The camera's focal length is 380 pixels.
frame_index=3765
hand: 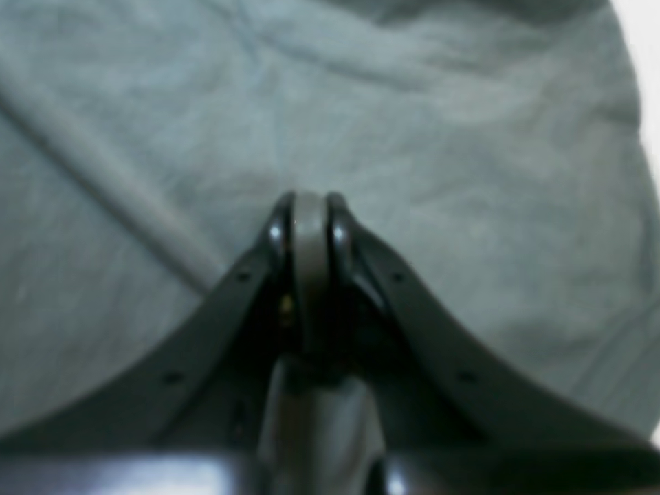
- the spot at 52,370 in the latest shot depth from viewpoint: 12.5 centimetres.
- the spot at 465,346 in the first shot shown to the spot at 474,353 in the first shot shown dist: 0.2 centimetres.
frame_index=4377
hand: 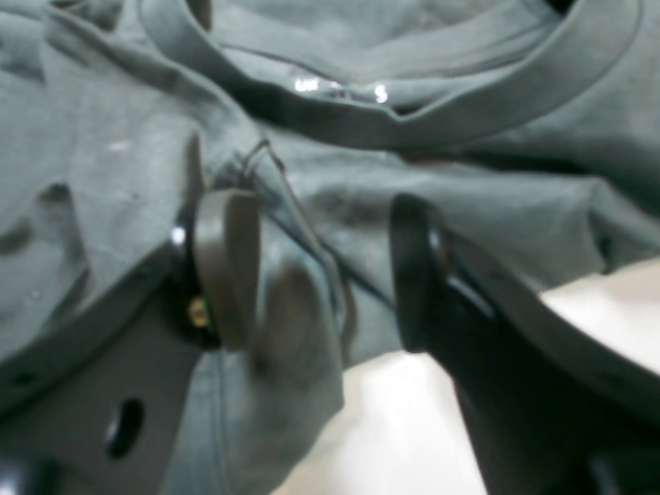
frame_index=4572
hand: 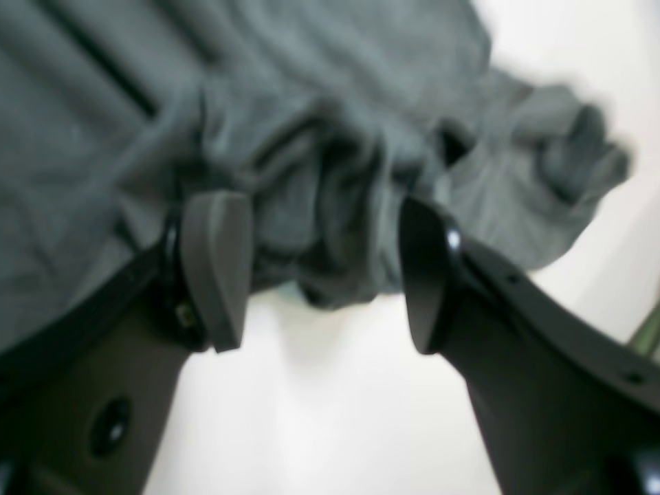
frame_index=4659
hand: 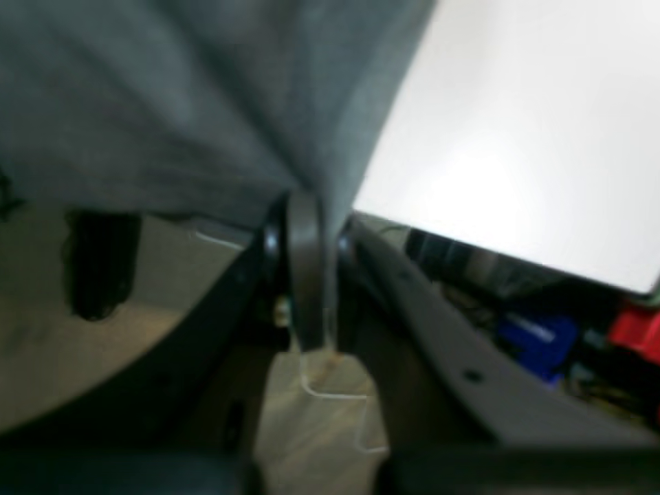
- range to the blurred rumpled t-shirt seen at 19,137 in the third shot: 15.9 centimetres.
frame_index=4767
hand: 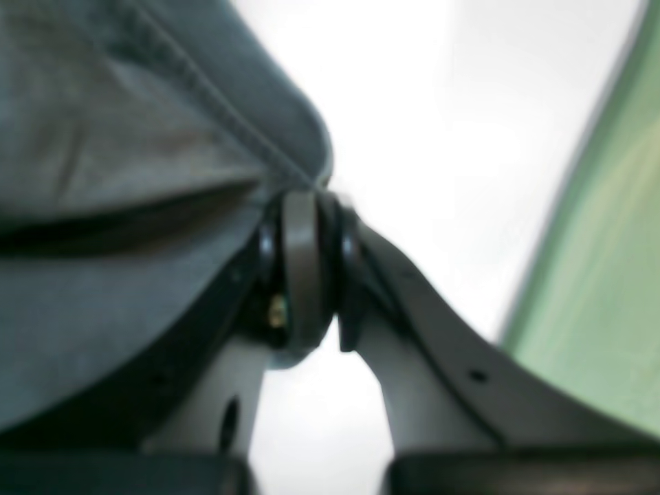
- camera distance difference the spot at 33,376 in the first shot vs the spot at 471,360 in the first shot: 6.1 centimetres.
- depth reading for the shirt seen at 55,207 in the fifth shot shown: 12.3 centimetres.
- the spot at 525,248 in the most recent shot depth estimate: 19.7 centimetres.
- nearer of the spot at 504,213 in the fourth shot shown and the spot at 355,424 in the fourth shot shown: The spot at 504,213 in the fourth shot shown.
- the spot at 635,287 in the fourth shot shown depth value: 18.9 centimetres.
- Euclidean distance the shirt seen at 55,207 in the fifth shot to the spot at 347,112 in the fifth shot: 10.9 centimetres.
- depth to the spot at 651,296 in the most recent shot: 24.3 centimetres.
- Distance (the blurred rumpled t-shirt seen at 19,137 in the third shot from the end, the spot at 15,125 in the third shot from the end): 0.5 centimetres.
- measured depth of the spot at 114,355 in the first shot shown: 13.0 centimetres.
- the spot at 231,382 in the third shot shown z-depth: 22.5 centimetres.
